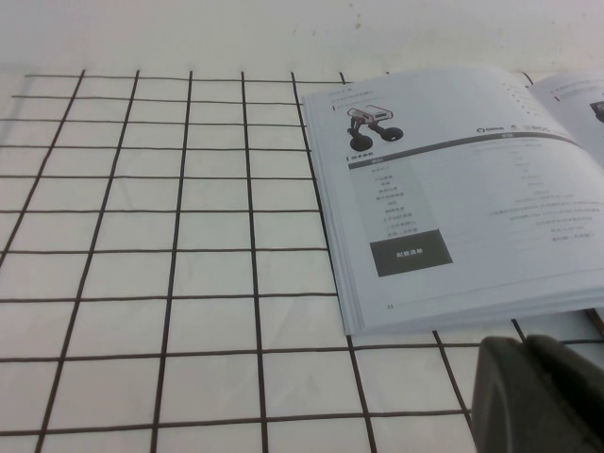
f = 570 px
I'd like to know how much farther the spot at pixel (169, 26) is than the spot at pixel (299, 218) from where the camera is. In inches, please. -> 4.6 inches
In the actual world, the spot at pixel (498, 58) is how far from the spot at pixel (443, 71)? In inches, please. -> 4.9 inches
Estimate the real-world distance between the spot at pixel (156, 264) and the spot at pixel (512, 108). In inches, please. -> 11.3 inches
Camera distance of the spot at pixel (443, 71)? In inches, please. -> 19.1 inches
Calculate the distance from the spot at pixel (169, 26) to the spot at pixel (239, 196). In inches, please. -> 7.8 inches
